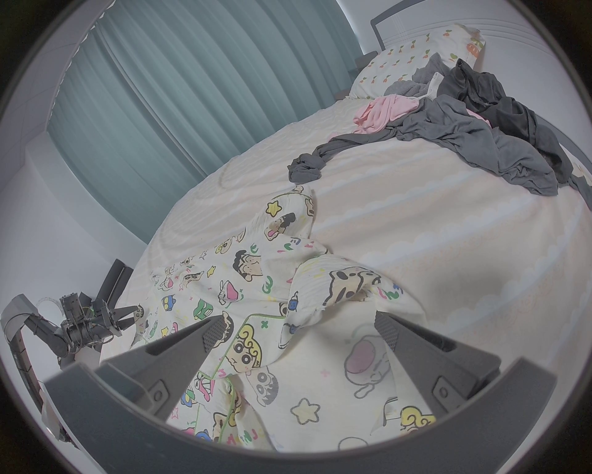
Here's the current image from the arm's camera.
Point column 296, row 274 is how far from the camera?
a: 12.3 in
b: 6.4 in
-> b
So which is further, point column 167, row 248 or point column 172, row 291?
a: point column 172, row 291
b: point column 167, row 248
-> b
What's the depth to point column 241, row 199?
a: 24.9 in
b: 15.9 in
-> b
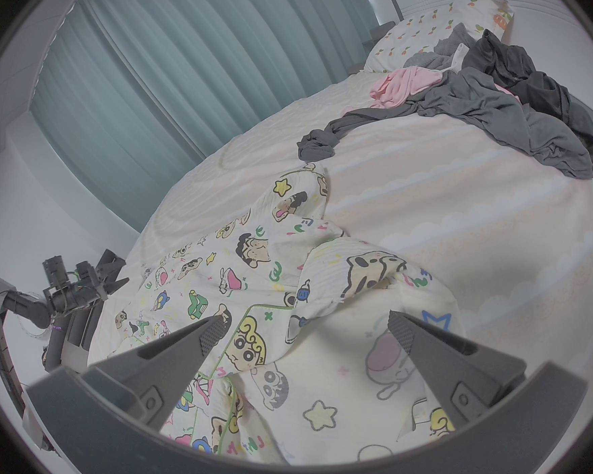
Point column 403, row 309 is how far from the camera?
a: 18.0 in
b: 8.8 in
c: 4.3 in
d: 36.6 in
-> c
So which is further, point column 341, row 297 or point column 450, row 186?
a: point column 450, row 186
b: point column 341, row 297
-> a
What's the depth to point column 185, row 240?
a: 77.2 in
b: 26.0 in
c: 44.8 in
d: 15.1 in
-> d
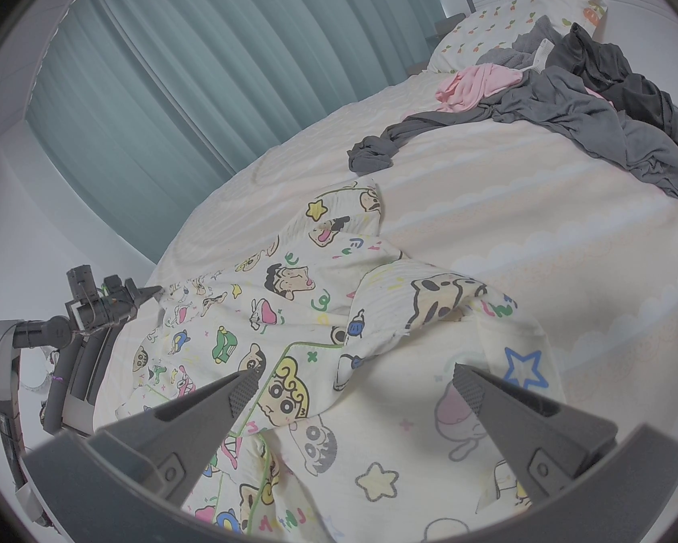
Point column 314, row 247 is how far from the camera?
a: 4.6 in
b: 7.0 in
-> b
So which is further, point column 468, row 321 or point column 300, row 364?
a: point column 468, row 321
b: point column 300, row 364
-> b
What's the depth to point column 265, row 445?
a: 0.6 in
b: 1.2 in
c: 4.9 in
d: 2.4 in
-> c
